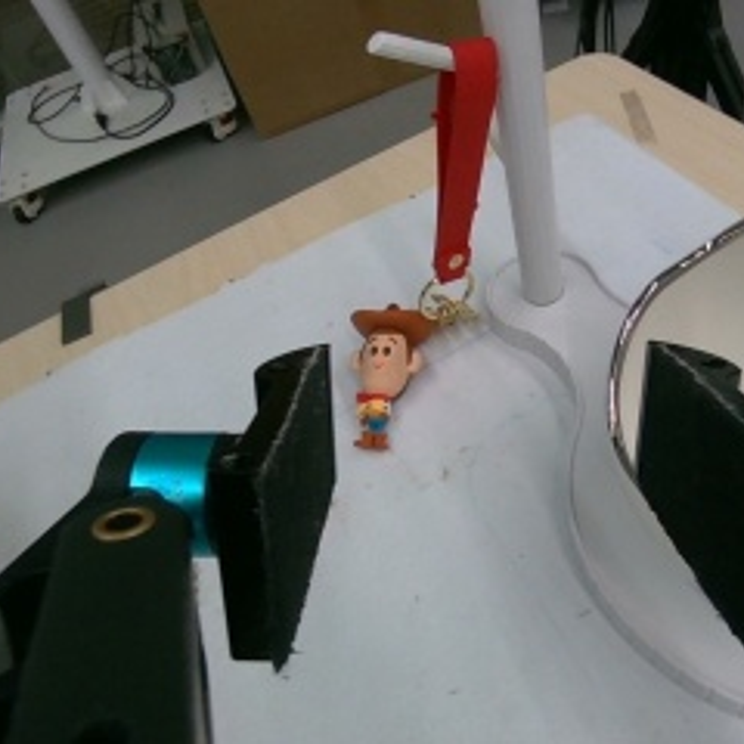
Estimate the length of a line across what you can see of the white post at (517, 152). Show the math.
Physical size ≈ 1.9 cm
Endpoints: (500, 155), (549, 148)
Apparent size = √((549 - 500)² + (155 - 148)²) = 49 px
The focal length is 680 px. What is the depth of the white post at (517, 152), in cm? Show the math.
Depth = focal length × physical size / apparent size = 680 × 1.9 / 49 = 26.4 cm
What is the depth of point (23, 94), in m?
2.09
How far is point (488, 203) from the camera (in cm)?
41.2
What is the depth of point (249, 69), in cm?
164.9
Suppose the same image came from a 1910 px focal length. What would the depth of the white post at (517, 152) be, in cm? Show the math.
Depth = focal length × physical size / apparent size = 1910 × 1.9 / 49 = 74.1 cm
